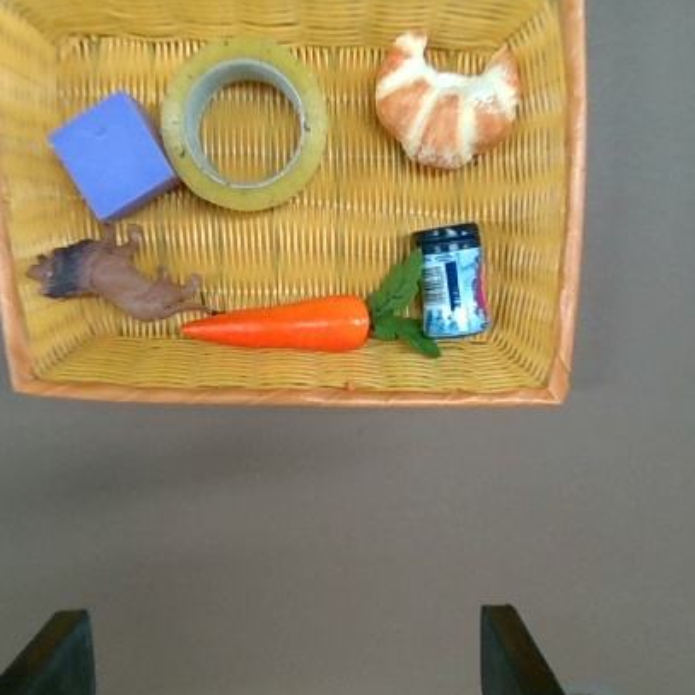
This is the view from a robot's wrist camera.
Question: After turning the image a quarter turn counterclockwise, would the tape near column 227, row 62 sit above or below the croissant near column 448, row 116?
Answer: below

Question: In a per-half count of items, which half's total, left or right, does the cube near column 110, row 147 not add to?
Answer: right

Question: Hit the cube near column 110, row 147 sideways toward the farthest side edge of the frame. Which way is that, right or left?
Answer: right

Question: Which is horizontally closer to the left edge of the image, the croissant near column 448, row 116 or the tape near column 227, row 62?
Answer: the tape

